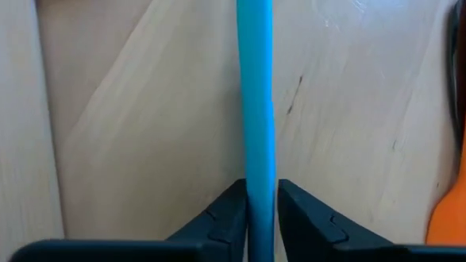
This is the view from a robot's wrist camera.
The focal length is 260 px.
offset from gripper axis to the orange spatula near 464,159 - Right by 104 millimetres / up by 6 millimetres.
jaw tips to the orange spatula near 464,159 forward along the gripper's axis - 21 millimetres.
